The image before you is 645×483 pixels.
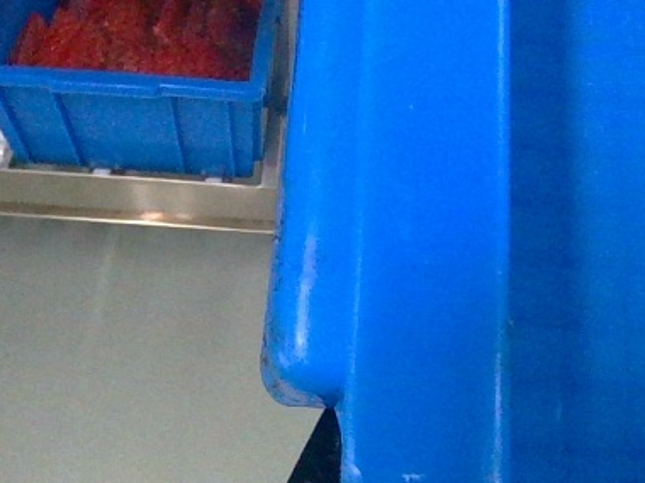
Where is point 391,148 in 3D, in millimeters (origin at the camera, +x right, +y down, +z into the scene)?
(7, -9, 69)

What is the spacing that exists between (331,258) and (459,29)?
28mm

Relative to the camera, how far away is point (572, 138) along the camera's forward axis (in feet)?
0.82

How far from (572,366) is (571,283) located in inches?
1.13

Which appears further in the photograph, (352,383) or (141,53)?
(141,53)

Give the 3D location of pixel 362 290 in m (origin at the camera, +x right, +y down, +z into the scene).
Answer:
(0.004, 0.005, 0.066)

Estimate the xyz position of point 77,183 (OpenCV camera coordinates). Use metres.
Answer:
(-0.315, -0.074, 0.891)

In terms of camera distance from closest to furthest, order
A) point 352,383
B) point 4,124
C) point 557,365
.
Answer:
point 352,383, point 557,365, point 4,124

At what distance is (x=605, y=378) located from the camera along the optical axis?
0.718 ft

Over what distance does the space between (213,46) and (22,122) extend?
293 millimetres

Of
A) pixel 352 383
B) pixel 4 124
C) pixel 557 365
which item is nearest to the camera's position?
pixel 352 383

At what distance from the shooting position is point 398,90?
7.0cm

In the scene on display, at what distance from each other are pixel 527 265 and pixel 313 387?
0.19 metres

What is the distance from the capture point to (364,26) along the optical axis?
7.2cm

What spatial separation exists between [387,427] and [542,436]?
0.17 m

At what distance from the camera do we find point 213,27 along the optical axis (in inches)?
41.09

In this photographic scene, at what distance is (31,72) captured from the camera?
2.731ft

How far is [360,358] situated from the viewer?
0.214 ft

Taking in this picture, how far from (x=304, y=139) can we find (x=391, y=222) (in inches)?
0.48

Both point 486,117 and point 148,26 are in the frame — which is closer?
point 486,117

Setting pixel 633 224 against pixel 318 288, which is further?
pixel 633 224

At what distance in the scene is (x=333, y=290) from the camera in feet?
0.22

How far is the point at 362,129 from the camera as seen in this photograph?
0.07 meters
